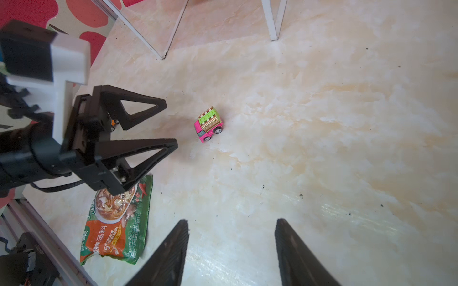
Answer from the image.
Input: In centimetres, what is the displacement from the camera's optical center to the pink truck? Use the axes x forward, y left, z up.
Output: (24.1, 3.3, 1.7)
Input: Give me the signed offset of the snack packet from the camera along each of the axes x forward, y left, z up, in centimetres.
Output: (27.3, 19.5, -14.0)
